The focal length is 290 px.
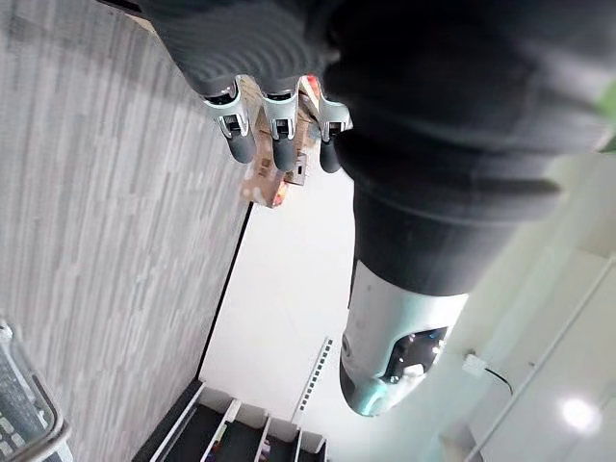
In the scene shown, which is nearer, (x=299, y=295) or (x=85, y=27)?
(x=85, y=27)

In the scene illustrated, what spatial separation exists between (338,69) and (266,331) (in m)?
2.922

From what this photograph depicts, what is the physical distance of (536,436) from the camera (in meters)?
2.067

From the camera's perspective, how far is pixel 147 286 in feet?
4.926

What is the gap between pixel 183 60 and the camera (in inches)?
3.64

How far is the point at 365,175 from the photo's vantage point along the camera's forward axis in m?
0.072

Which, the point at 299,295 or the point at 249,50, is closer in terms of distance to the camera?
the point at 249,50

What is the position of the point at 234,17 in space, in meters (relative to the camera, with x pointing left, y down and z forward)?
(0.021, -0.057, 0.075)

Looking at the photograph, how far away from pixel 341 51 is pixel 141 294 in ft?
5.574

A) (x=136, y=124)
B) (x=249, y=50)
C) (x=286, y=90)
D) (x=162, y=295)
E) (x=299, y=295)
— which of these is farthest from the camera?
(x=299, y=295)

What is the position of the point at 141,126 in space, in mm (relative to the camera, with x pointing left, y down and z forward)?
(634, -413, 1066)

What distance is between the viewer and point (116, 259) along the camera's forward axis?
1.209 meters

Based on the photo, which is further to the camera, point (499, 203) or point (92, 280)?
point (92, 280)

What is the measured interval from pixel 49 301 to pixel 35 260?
18.4 cm

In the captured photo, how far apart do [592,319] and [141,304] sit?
282.6 cm

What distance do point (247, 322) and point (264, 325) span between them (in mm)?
161

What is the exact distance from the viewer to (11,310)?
856mm

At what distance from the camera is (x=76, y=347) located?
1178mm

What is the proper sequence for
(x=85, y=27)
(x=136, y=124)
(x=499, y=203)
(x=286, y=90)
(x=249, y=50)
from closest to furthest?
(x=499, y=203) < (x=249, y=50) < (x=286, y=90) < (x=85, y=27) < (x=136, y=124)

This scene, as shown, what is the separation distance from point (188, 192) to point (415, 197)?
163.6cm

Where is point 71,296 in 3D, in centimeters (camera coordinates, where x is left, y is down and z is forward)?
(88.3, 20.5, 105.6)

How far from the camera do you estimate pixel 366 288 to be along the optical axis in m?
0.091

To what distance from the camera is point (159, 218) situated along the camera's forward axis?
1.369m
